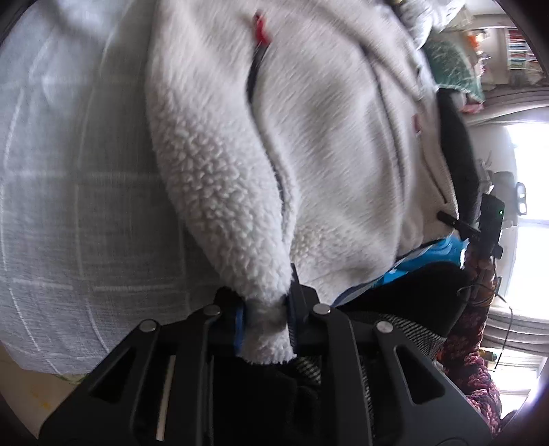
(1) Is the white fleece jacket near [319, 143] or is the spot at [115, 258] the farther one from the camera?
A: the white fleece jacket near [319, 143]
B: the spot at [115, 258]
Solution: A
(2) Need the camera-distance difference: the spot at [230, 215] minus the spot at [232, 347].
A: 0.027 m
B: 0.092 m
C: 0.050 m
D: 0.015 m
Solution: A
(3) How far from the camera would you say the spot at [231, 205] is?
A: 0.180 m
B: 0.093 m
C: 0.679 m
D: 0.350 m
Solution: B
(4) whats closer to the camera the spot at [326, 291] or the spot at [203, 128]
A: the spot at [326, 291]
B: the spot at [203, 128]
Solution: B
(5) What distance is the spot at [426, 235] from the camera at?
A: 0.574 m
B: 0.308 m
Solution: B
